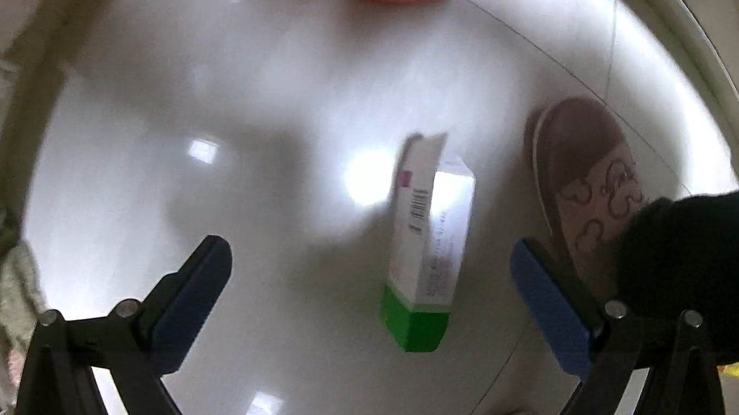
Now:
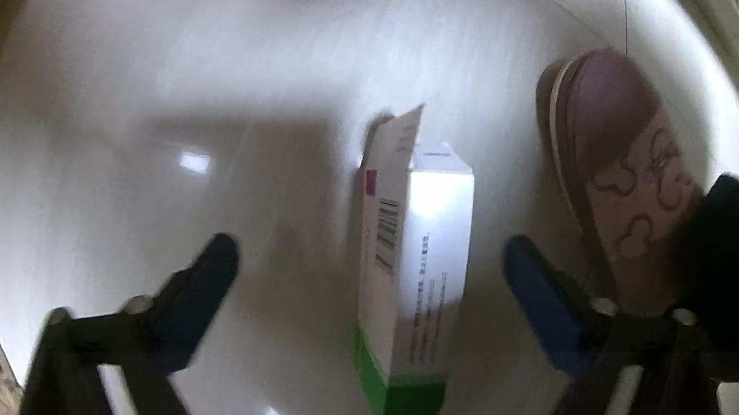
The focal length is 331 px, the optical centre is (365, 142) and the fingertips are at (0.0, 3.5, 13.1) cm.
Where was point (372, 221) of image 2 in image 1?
[406, 203]
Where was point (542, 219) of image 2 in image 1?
[520, 216]
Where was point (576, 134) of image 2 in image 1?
[550, 158]
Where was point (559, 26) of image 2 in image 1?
[550, 75]
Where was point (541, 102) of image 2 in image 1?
[528, 133]
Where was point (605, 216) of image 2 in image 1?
[568, 218]
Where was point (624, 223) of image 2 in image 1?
[581, 224]
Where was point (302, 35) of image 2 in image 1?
[360, 71]
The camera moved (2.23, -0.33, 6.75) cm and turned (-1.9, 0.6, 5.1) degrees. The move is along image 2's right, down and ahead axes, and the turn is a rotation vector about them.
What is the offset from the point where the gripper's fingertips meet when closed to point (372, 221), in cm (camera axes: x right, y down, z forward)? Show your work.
In image 1: (406, 203)
Lens distortion: small
With the camera's turn undone = (406, 203) rotated by (1.9, -0.6, -5.1) degrees = (407, 188)
Disparity in x = 407 - 372 = 35 px
Pixels from centre = 407 - 365 = 42 px
Depth = (focal length * move right - pixels from centre * move ahead) / disparity = (331 * 2.23 - 42 * 6.75) / 35 = (738.13 - 283.5) / 35 = 454.63 / 35 = 13.0 cm
Right of the camera = (x - centre x) * depth / focal length = (372 - 365) * 13.0 / 331 = 0.3 cm
Down from the camera = (y - centre y) * depth / focal length = (221 - 142) * 13.0 / 331 = 3.1 cm
From the fingertips = (right, down, depth) - fingertips = (0.3, 3.1, 13.0) - (0.0, 3.5, 13.1) = (0.3, -0.4, -0.1) cm
Between the fingers? yes
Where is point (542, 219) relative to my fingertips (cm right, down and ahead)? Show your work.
In image 1: (520, 216)
Lens distortion: large, but it has little effect on this depth
With the camera's turn undone = (520, 216) rotated by (1.9, -0.6, -5.1) degrees = (520, 191)
Disparity in y = 191 - 219 = -28 px
Pixels from centre = 191 - 142 = 49 px
Depth = (focal length * move down - pixels from centre * move ahead) / disparity = (331 * (-0.33) - 49 * 6.75) / (-28) = (-109.23 - 330.75) / (-28) = -439.98 / (-28) = 15.7 cm
Right of the camera ~ 9.6 cm
Down from the camera ~ 4.2 cm
From the fingertips = (right, down, depth) - fingertips = (9.6, 4.2, 15.7) - (0.0, 3.5, 13.1) = (9.6, 0.7, 2.6) cm
Between the fingers? no
